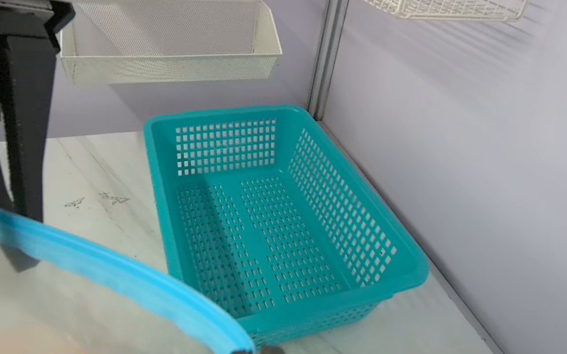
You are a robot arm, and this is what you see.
i need the depth for the spot at pixel <417, 175>
Roughly is fine.
Approx. 62 cm.
What depth does the camera see the spot at pixel <258, 0> at? Roughly is fine.
Approx. 67 cm.
Is it the spot at pixel <300, 236> or the spot at pixel <258, 285> that's closer to the camera?
The spot at pixel <258, 285>.
Tell me the distance between the camera and the spot at pixel <36, 191>. Roughly is fine.
Approx. 14 cm.
Does the gap between the lens and the spot at pixel <487, 289> exceed 21 cm?
Yes.
